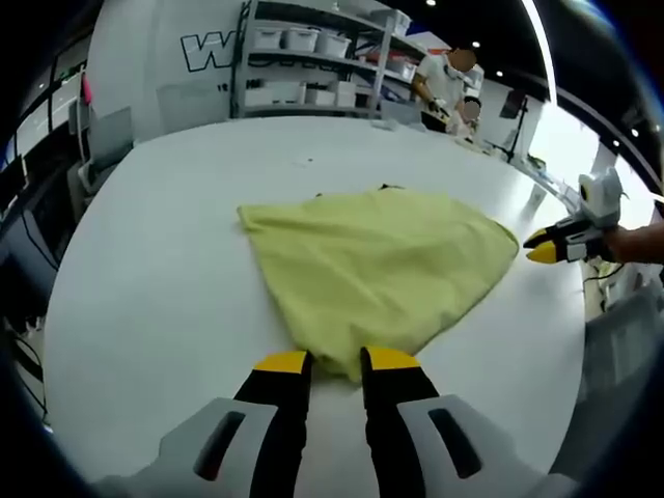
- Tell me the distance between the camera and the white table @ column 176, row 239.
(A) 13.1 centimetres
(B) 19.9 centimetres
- B
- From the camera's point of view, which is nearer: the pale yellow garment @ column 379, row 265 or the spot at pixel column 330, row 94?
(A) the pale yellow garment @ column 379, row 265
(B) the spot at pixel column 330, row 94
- A
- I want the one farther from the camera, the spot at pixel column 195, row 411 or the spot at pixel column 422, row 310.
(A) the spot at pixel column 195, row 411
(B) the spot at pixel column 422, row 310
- B
